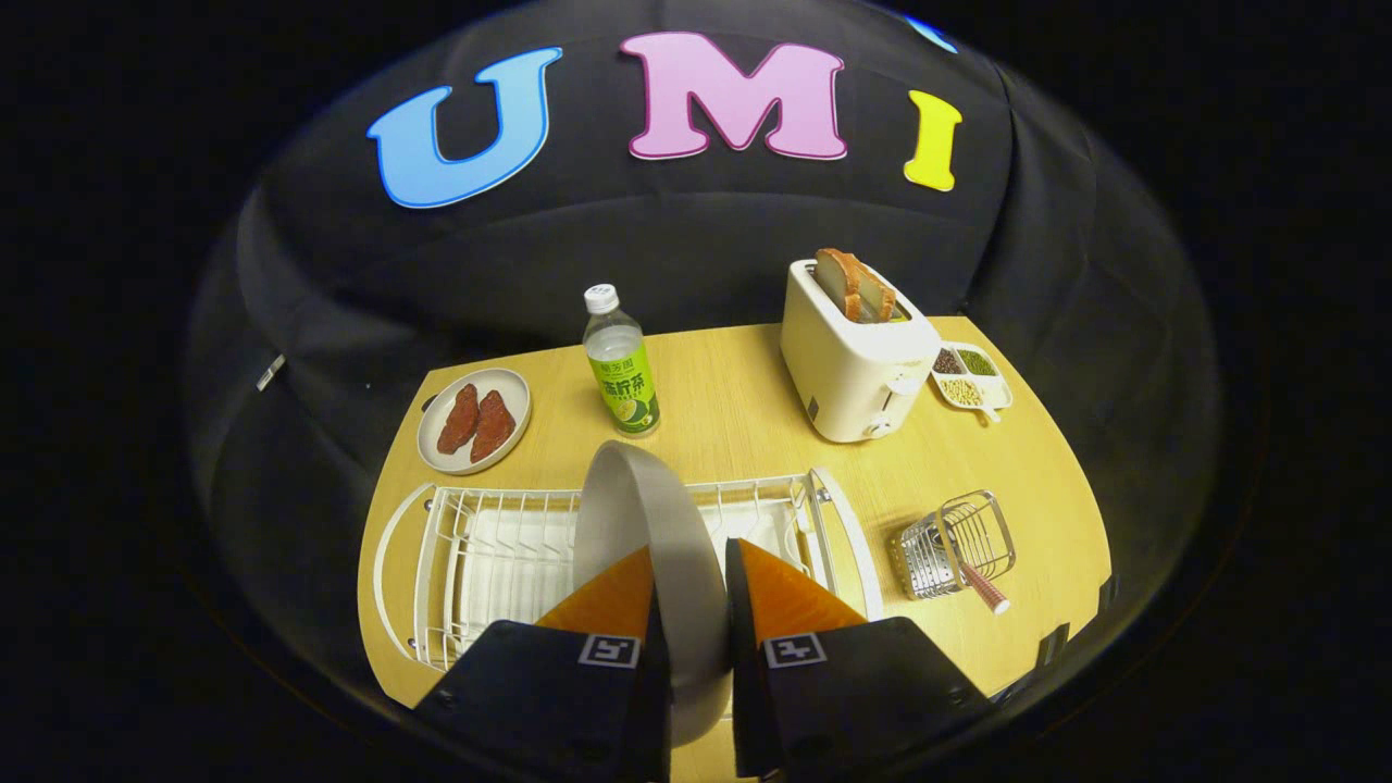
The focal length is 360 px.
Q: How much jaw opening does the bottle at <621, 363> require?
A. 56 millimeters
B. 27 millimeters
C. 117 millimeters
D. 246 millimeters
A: A.
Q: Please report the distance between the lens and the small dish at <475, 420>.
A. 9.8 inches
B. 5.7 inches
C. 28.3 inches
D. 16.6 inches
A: D.
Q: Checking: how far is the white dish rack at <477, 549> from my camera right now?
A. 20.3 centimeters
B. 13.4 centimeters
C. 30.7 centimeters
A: C.
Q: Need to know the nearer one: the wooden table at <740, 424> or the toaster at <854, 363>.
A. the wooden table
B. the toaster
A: B.
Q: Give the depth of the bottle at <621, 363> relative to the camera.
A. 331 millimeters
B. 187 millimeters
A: A.
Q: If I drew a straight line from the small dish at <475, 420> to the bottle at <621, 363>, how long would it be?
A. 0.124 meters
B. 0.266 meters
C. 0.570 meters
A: B.
